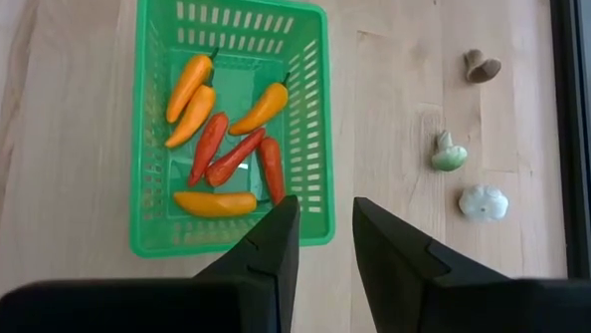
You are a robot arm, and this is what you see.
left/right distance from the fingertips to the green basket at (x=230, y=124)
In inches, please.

left: 2.4 in

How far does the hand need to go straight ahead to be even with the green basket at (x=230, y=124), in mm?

roughly 134 mm

